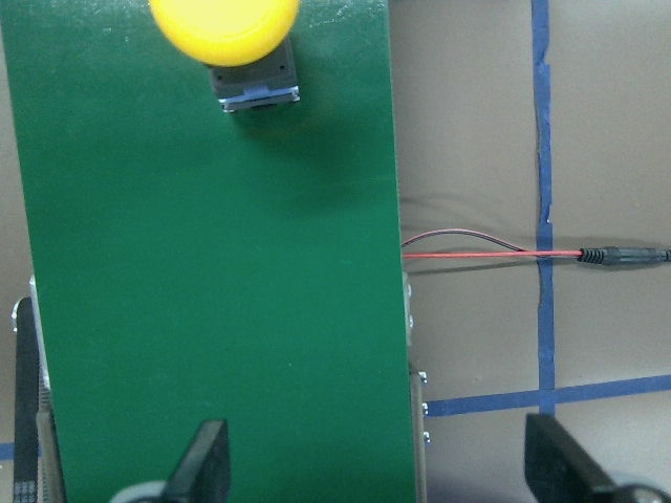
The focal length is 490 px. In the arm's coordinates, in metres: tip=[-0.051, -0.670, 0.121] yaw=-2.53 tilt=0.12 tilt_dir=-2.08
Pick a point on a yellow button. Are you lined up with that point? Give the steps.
Yellow button: at (223, 30)
Spot straight below the gripper: (353, 378)
Error right in the picture ≈ -0.041 m
Error up in the picture ≈ 0.118 m
Picture right, in the arm's axes = (cos(yaw), sin(yaw)) = (cos(-2.53), sin(-2.53)) = (-0.819, -0.574)
Picture up, in the arm's axes = (-sin(yaw), cos(yaw)) = (0.574, -0.819)
Move = error right * picture right + error up * picture up = -0.041 * (-0.819, -0.574) + 0.118 * (0.574, -0.819) = (0.101, -0.073) m
Target = tip + move = (-0.051, -0.670) + (0.101, -0.073) = (0.050, -0.743) m
Length of the move = sqrt(0.101^2 + (-0.073)^2) = 0.125 m
Lined up (within 0.02 m)? 0.125 >= 0.02, so no
